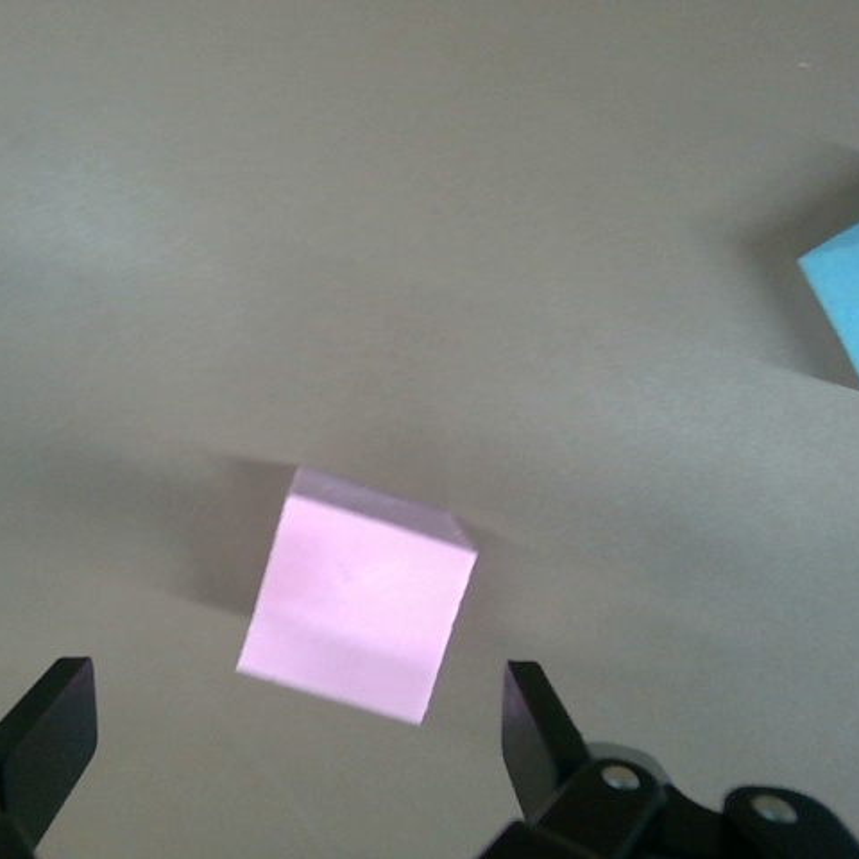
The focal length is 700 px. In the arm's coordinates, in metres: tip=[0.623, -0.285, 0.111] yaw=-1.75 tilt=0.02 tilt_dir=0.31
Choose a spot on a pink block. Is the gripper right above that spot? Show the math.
Pink block: at (369, 568)
Going straight down, the gripper lands at: (311, 620)
Error right in the picture ≈ 0.019 m
Error up in the picture ≈ 0.017 m
Picture right, in the arm's axes = (cos(yaw), sin(yaw)) = (cos(-1.75), sin(-1.75)) = (-0.178, -0.984)
Picture up, in the arm's axes = (-sin(yaw), cos(yaw)) = (0.984, -0.178)
Move = error right × picture right + error up × picture up = 0.019 × (-0.178, -0.984) + 0.017 × (0.984, -0.178) = (0.013, -0.022) m
New position = tip + move = (0.623, -0.285) + (0.013, -0.022) = (0.636, -0.307) m
Distance to move = √(0.013² + (-0.022)²) = 0.026 m
Lined up (within 0.02 m)? 0.026 ≥ 0.02, so no
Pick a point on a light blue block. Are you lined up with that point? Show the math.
Light blue block: at (856, 272)
Going straight down, the gripper lands at: (311, 620)
Error right in the picture ≈ 0.191 m
Error up in the picture ≈ 0.110 m
Picture right, in the arm's axes = (cos(yaw), sin(yaw)) = (cos(-1.75), sin(-1.75)) = (-0.178, -0.984)
Picture up, in the arm's axes = (-sin(yaw), cos(yaw)) = (0.984, -0.178)
Move = error right × picture right + error up × picture up = 0.191 × (-0.178, -0.984) + 0.110 × (0.984, -0.178) = (0.074, -0.208) m
New position = tip + move = (0.623, -0.285) + (0.074, -0.208) = (0.697, -0.493) m
Distance to move = √(0.074² + (-0.208)²) = 0.221 m
Lined up (within 0.02 m)? 0.221 ≥ 0.02, so no
